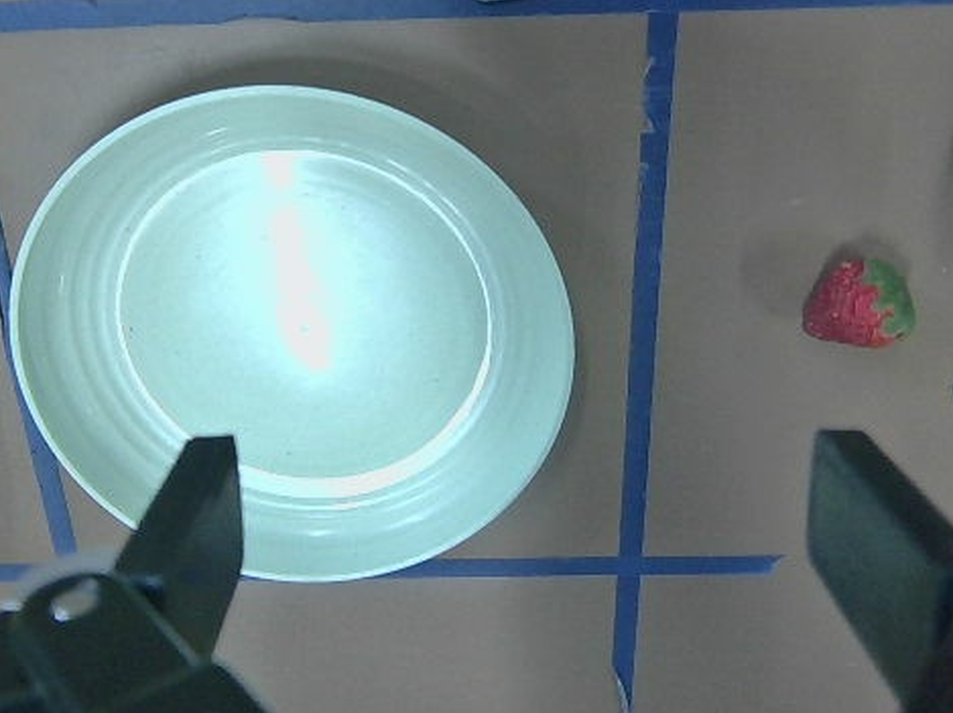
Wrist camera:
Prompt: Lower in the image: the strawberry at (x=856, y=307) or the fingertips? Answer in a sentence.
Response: The fingertips are lower in the image.

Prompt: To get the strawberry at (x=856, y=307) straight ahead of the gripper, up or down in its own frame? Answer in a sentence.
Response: Move the gripper down.

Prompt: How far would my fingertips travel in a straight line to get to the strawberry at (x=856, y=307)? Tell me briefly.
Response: Estimated at 20.5 cm.

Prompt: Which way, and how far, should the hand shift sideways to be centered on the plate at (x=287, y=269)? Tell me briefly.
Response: About 7.5 cm to the left.

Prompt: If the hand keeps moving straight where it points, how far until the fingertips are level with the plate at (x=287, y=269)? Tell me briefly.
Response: 18.0 cm from the fingertips.

